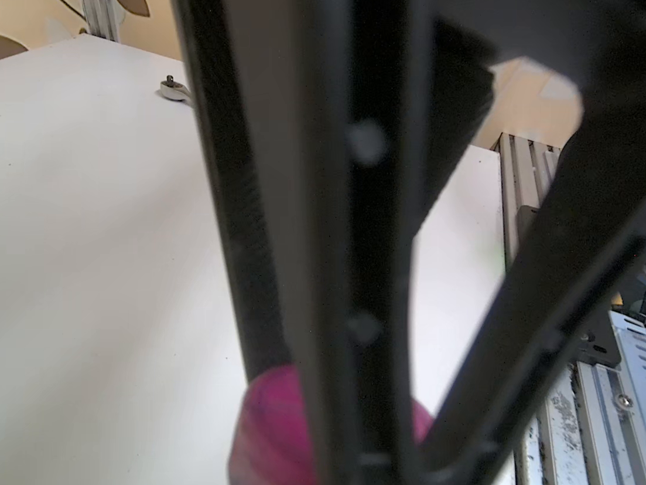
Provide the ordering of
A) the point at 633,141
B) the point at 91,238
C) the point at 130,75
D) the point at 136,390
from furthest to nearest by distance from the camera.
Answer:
the point at 130,75, the point at 91,238, the point at 136,390, the point at 633,141

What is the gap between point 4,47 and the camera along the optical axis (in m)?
0.584

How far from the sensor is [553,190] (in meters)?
0.068

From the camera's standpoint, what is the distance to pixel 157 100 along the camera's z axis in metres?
0.538

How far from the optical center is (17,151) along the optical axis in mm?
409

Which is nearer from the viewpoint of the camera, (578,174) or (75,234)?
(578,174)

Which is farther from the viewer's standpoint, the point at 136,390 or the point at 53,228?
the point at 53,228

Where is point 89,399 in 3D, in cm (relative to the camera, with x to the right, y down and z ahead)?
(-14.2, 8.9, 23.4)

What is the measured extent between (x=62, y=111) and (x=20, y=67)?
0.147 metres

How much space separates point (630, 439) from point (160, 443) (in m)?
0.311

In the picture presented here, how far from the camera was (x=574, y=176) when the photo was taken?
6.5cm

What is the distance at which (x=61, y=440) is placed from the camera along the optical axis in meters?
0.215

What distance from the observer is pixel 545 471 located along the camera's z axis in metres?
0.248

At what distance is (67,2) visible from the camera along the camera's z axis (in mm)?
663

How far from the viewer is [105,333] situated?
0.880 ft

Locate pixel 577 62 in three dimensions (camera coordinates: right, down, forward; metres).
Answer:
(0.040, -0.026, 0.063)

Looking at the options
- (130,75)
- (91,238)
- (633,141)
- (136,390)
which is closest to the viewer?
(633,141)

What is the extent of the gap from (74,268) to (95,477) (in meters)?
0.159

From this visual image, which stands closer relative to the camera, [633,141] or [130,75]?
[633,141]

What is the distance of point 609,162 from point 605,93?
0.011 meters

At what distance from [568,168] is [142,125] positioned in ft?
1.652

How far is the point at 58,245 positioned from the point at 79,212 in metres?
0.043

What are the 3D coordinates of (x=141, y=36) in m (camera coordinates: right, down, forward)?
(-0.328, -0.347, 0.731)
